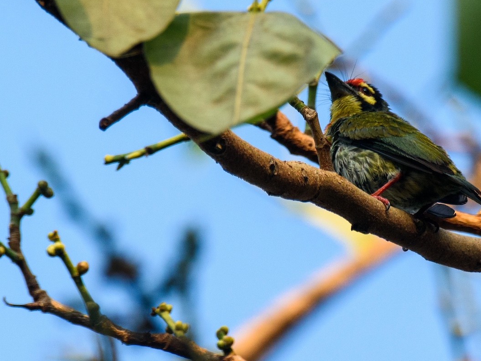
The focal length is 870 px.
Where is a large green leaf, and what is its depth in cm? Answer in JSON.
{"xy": [233, 65], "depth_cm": 55.7}
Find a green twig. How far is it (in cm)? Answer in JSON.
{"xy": [74, 274], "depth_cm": 71.1}
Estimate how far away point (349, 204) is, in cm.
82.0
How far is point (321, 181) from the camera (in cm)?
79.3
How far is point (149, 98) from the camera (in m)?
0.663
